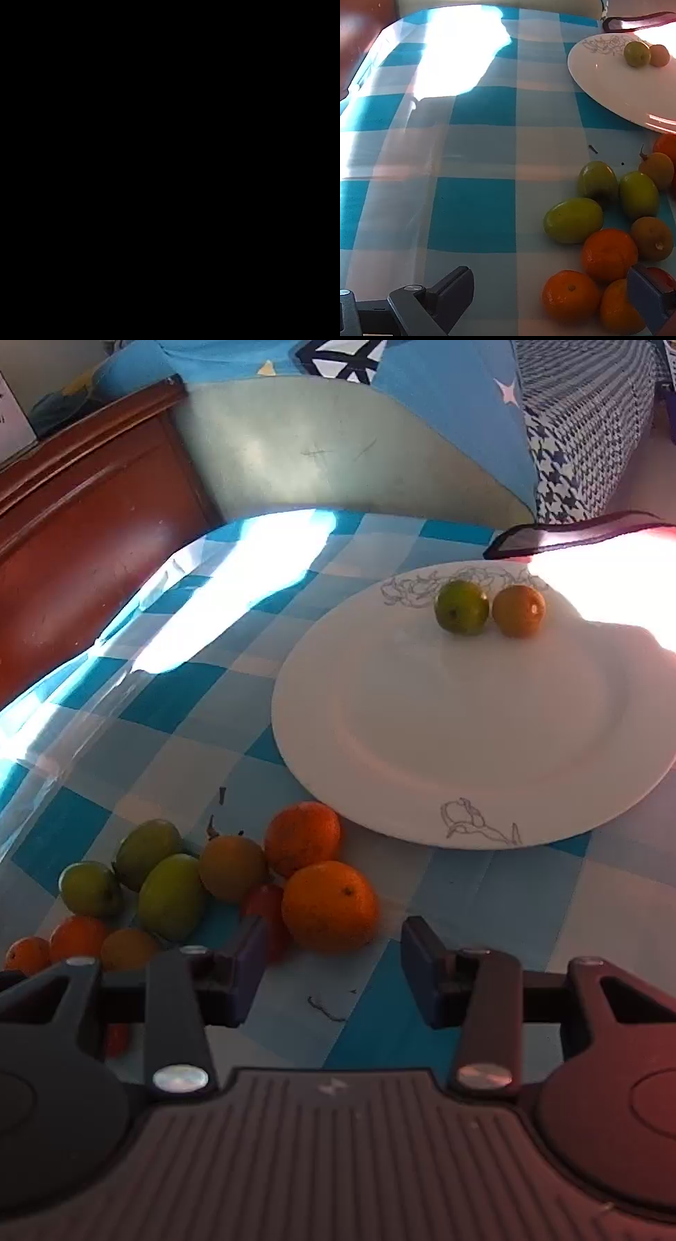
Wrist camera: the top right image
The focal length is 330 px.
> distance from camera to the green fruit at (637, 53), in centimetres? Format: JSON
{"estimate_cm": 32.8}
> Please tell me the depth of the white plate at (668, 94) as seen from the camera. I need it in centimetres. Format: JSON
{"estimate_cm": 30.7}
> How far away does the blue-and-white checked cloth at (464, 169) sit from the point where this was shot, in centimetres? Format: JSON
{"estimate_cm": 24.0}
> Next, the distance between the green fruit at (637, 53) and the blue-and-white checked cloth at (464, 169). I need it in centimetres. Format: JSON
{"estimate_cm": 23.1}
